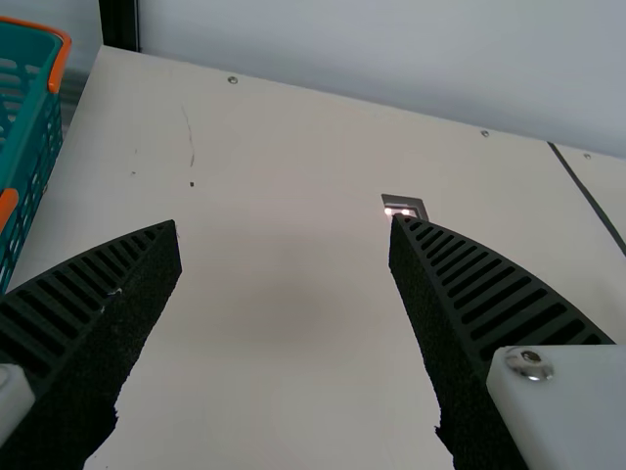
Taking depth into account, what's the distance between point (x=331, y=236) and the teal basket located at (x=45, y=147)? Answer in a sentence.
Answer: That's roughly 28.8 cm.
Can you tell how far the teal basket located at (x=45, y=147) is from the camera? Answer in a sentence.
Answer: The teal basket located at (x=45, y=147) sits about 34.5 cm away.
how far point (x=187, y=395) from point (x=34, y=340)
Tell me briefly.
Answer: Straight line: 23.9 cm.
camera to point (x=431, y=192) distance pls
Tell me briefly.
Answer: 52.3 cm or so.
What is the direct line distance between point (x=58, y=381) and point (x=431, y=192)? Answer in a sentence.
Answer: It's about 50.5 cm.
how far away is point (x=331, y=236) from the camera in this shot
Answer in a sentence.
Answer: The camera is 42.3 cm from point (x=331, y=236).
